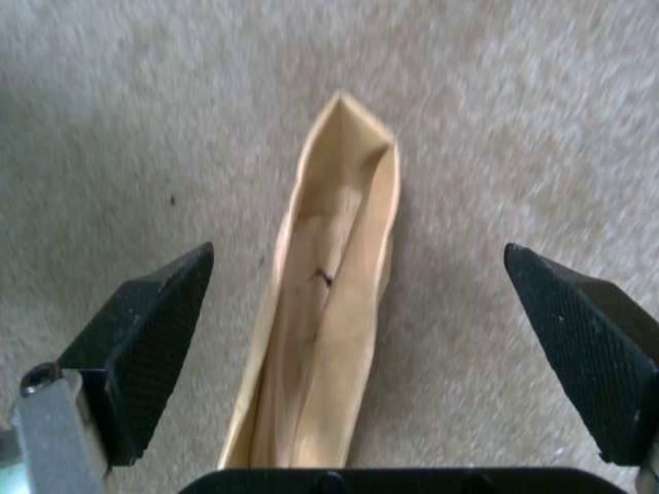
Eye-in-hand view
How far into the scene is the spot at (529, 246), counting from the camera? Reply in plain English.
The spot at (529, 246) sits about 21.9 cm away.

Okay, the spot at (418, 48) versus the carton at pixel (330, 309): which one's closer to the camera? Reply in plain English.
The closer one is the carton at pixel (330, 309).

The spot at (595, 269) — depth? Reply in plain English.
21.8 cm or so.

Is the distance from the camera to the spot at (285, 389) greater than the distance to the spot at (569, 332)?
yes

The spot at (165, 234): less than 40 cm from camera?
yes

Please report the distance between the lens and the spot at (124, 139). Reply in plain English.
Looks like 22.8 cm.

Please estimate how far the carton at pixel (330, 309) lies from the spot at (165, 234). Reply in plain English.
Around 12.0 cm.

